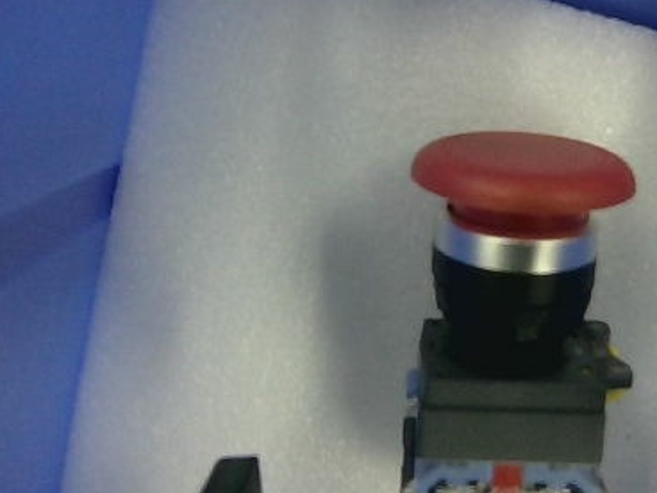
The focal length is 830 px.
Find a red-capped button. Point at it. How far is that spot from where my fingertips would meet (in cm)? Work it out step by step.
Where the fingertips would meet: pixel (487, 479), depth ≈ 16.0 cm
Red-capped button: pixel (504, 181), depth ≈ 13.9 cm
Forward = object depth - fingertip depth = 13.9 - 16.0 = -2.1 cm
Right of the fingertips ≈ 0.1 cm
Down from the fingertips ≈ -5.8 cm
Total distance = √(forward² + right² + down²) = √((-2.1)² + 0.1² + (-5.8)²) = 6.2 cm
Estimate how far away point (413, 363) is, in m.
0.178
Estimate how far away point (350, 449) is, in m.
0.180
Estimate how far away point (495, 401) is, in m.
0.145
